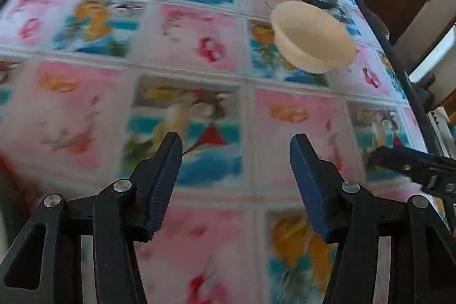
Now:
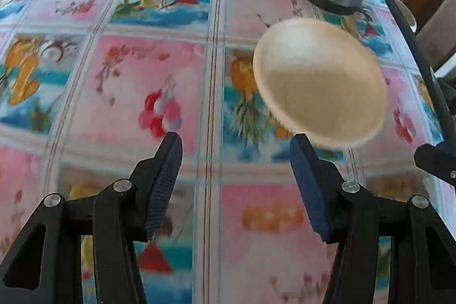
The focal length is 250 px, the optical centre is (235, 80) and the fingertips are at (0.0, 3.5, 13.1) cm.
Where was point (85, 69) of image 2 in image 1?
[152, 21]
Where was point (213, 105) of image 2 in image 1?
[245, 48]
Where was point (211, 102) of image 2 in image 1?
[243, 46]
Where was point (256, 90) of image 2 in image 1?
[272, 42]
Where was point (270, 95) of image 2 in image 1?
[285, 36]
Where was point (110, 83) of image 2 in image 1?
[172, 30]
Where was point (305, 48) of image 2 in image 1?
[303, 16]
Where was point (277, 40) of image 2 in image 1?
[285, 9]
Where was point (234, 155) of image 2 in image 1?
[261, 74]
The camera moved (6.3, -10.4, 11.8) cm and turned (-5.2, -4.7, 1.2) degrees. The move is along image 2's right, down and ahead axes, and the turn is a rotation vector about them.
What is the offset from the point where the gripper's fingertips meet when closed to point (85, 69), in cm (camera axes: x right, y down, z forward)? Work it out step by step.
In image 1: (152, 21)
Lens distortion: too large to triangulate
Depth by eye ≈ 23.0 cm
Right of the camera ≈ -15.8 cm
Down from the camera ≈ -1.1 cm
From the fingertips = (right, down, depth) − fingertips = (-15.8, -1.1, 23.0) − (0.0, 3.5, 13.1) = (-15.8, -4.6, 9.9) cm
Would closing now pinch that exact spot? no
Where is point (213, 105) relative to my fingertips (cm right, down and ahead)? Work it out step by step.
In image 1: (245, 48)
Lens distortion: small
Without the rotation = (245, 48) rotated by (5.2, 4.7, -1.2) degrees = (265, 24)
Disparity in y = 24 − 105 = -81 px
Pixels from centre = 24 − 80 = -56 px
Depth = (focal length × move down − pixels from centre × move ahead) / disparity = (250 × (-10.4) − (-56) × 11.8) / (-81) = (-2600 − (-660.8)) / (-81) = -1939.2 / (-81) = 23.9 cm
Right of the camera = (x − centre x) × depth / focal length = (213 − 235) × 23.9 / 250 = -2.1 cm
Down from the camera = (y − centre y) × depth / focal length = (105 − 80) × 23.9 / 250 = 2.4 cm
From the fingertips = (right, down, depth) − fingertips = (-2.1, 2.4, 23.9) − (0.0, 3.5, 13.1) = (-2.1, -1.1, 10.8) cm
Would closing now pinch that exact spot? no
